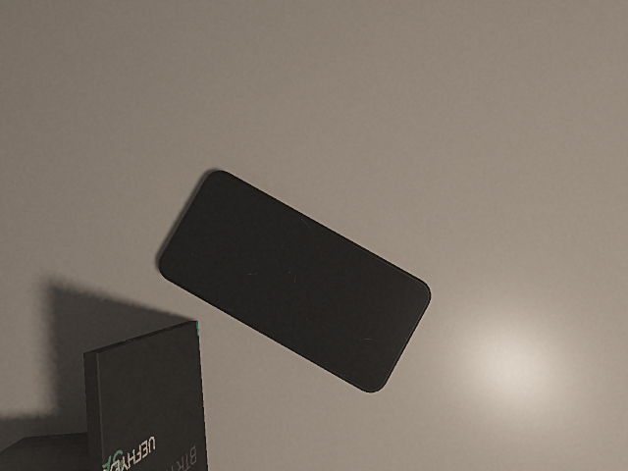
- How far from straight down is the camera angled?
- 3 degrees.
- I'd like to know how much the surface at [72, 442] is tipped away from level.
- 90 degrees.
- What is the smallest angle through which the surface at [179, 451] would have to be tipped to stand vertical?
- 13 degrees.
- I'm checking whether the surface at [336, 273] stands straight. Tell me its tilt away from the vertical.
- 90 degrees.
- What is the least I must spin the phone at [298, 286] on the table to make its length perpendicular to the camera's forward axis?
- 29 degrees.
